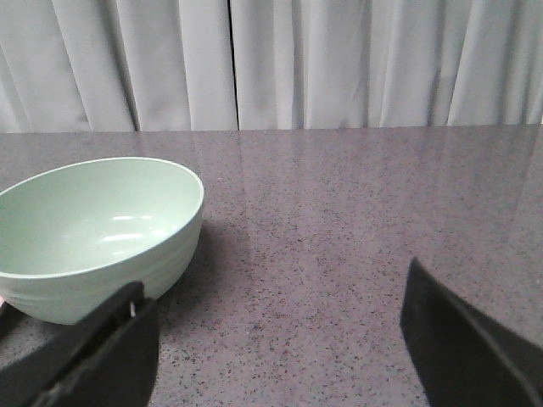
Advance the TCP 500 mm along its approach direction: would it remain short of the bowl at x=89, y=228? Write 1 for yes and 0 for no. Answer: 0
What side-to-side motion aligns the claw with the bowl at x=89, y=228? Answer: Left: 7.9 in
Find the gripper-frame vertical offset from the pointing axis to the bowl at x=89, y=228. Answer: Down: 4.9 in
